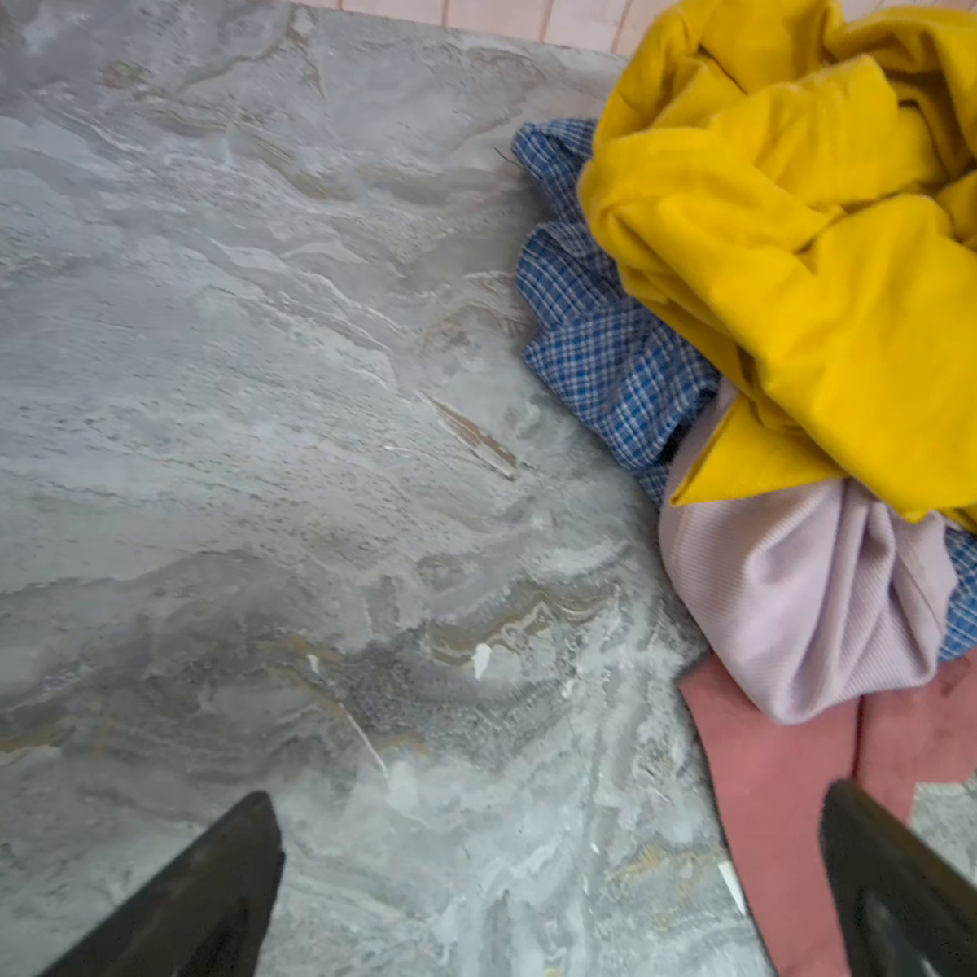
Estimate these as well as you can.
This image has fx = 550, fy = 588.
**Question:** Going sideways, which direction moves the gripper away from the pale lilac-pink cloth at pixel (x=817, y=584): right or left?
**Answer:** left

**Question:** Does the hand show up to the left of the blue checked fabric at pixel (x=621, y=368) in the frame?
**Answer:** yes

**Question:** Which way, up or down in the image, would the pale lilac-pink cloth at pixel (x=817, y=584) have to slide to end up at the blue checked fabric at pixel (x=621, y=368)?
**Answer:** up

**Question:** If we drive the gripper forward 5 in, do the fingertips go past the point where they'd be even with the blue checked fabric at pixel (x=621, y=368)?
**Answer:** no

